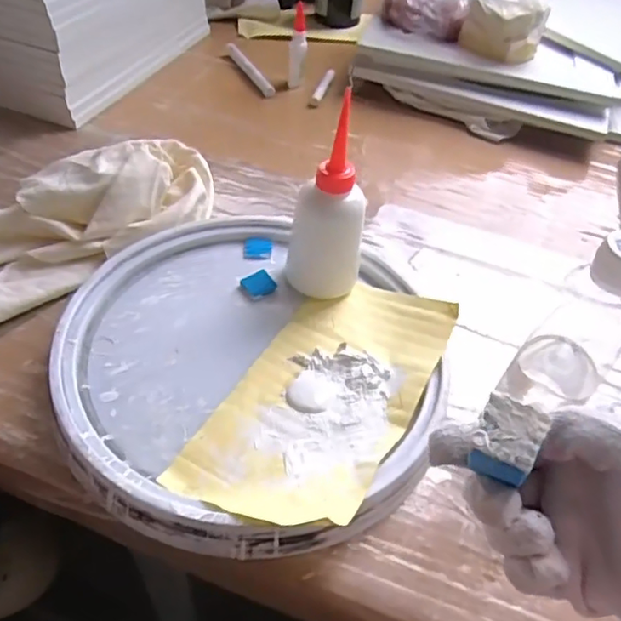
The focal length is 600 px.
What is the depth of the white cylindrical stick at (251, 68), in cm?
82.3
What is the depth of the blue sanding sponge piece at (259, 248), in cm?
54.7
